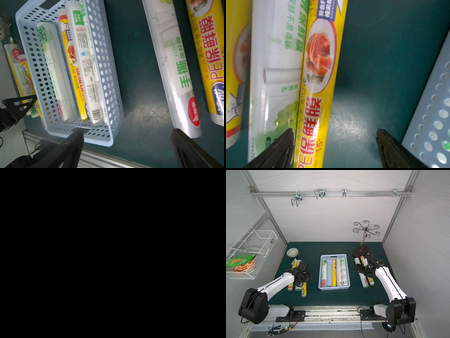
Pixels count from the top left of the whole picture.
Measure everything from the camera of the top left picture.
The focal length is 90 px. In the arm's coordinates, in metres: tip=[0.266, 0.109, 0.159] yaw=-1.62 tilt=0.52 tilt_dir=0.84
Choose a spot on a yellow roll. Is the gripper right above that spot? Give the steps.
Yellow roll: pixel (215, 65)
Spot straight below the gripper: (152, 95)
Gap right in the picture ≈ 0.098 m
Gap up in the picture ≈ 0.068 m
Picture right, in the arm's axes = (cos(yaw), sin(yaw)) = (cos(-1.62), sin(-1.62)) = (-0.049, -0.999)
Picture up, in the arm's axes = (-sin(yaw), cos(yaw)) = (0.999, -0.049)
Move = gap right × picture right + gap up × picture up = 0.098 × (-0.049, -0.999) + 0.068 × (0.999, -0.049) = (0.063, -0.101) m
Target = tip + move = (0.266, 0.109) + (0.063, -0.101) = (0.329, 0.008) m
Distance to move = √(0.063² + (-0.101)²) = 0.119 m
Lined up (within 0.02 m)? 0.119 ≥ 0.02, so no
